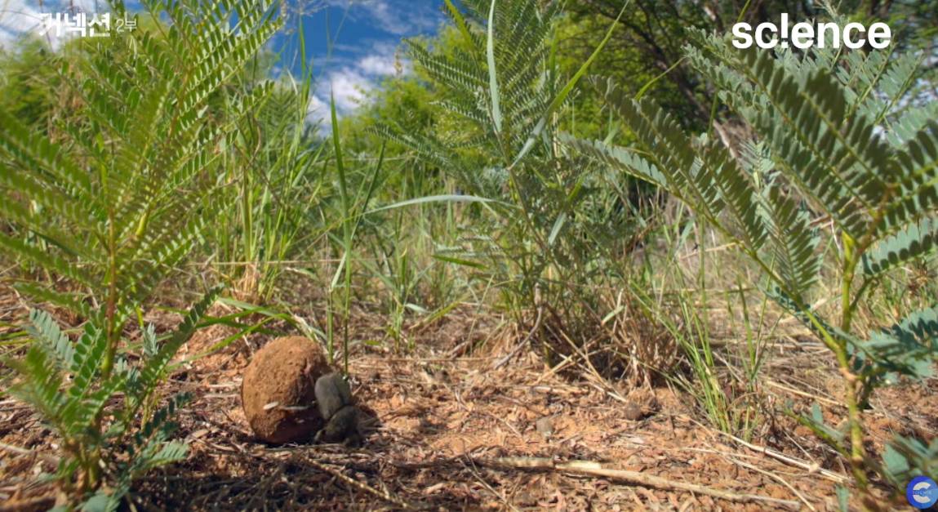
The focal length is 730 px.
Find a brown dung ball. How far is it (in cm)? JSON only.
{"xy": [284, 390], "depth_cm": 31.4}
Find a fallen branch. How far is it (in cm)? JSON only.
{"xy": [627, 476], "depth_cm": 28.9}
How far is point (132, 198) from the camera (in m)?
0.236
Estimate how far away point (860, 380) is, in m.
0.217
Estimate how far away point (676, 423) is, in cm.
34.4
